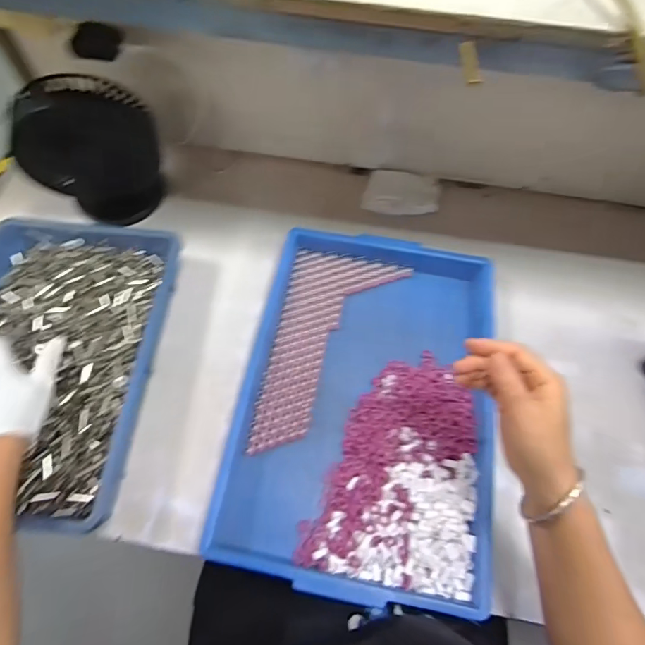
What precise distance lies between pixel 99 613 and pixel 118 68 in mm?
772

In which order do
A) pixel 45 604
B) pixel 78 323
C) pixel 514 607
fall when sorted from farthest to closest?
pixel 45 604
pixel 78 323
pixel 514 607

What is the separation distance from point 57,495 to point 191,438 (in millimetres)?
146

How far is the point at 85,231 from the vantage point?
61.1cm

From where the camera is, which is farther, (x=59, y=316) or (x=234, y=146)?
(x=234, y=146)

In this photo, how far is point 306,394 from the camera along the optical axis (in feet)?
1.789

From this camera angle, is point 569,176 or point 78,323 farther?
point 569,176

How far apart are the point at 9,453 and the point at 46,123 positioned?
39.7 centimetres

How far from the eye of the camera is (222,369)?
0.579 m

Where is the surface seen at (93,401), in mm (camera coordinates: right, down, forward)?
(-261, 90, 501)

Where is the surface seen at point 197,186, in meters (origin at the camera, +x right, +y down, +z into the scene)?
(-0.209, -0.226, 0.721)

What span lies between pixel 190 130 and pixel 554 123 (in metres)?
0.549

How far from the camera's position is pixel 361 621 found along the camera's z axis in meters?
0.424

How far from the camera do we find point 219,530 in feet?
1.486

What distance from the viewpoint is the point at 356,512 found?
0.481 metres

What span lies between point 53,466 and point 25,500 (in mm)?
38

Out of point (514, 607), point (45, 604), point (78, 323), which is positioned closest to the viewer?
point (514, 607)

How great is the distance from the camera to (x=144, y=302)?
56.3cm

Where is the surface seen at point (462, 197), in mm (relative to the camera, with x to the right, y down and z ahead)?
(226, -202, 705)

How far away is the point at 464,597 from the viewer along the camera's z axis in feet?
1.458

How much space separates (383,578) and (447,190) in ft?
1.816

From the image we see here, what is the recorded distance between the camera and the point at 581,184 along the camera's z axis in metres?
0.662

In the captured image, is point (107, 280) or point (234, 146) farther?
point (234, 146)
